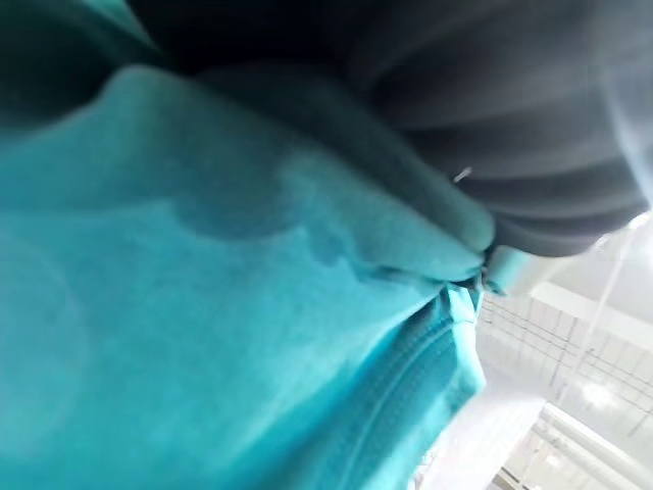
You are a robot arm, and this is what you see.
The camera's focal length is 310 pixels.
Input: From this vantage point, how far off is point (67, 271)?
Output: 6.4 centimetres
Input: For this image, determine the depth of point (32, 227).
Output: 6.2 centimetres
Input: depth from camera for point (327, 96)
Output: 7.6 centimetres
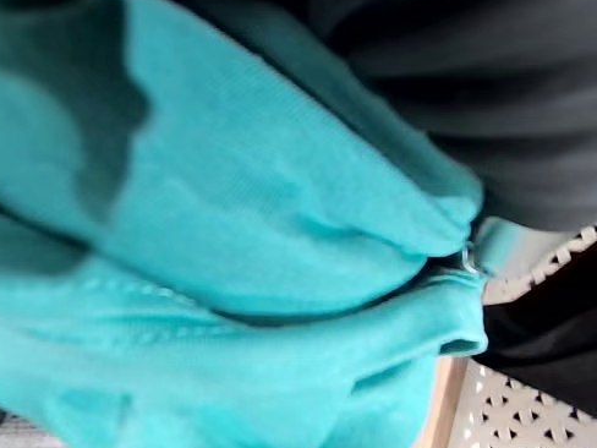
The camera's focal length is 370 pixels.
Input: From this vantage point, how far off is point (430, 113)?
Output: 7.2 centimetres
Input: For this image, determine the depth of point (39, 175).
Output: 6.6 centimetres
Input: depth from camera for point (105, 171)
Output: 6.6 centimetres
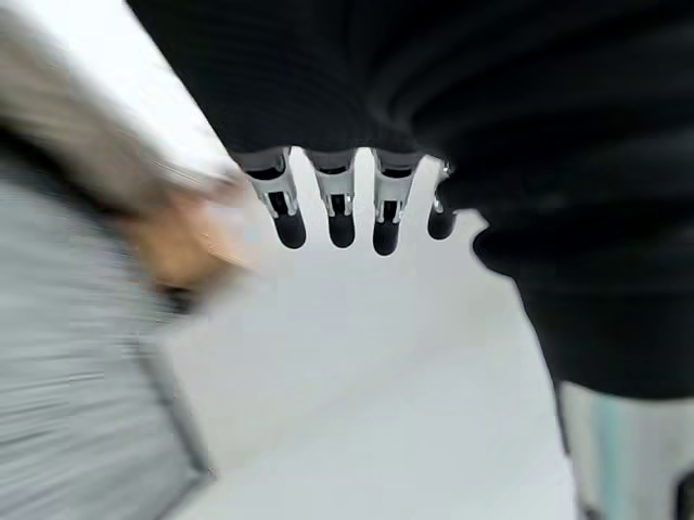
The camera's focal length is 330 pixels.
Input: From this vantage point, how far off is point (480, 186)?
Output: 6.9 centimetres
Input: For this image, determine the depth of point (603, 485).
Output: 9.7 centimetres
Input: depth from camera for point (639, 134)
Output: 5.1 centimetres
